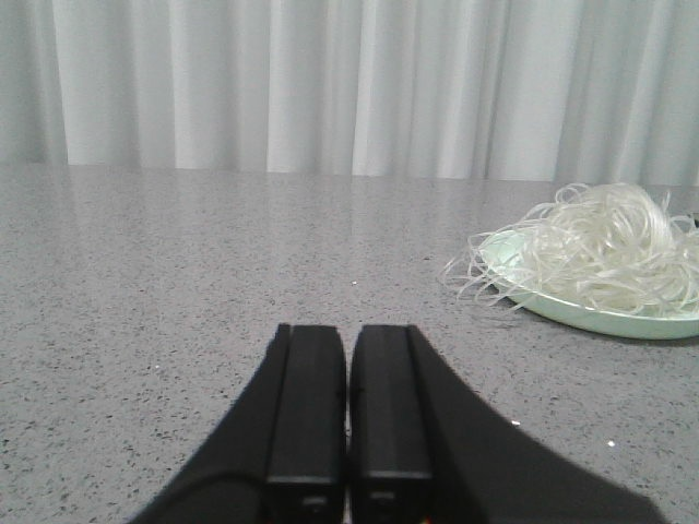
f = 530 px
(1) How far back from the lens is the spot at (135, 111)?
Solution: About 0.776 metres
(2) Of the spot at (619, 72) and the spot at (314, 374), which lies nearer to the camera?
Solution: The spot at (314, 374)
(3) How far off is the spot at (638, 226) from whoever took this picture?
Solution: About 0.368 metres
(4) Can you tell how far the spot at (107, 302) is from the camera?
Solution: About 0.369 metres
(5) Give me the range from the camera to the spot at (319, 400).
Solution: About 0.088 metres
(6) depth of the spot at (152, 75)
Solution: About 0.753 metres
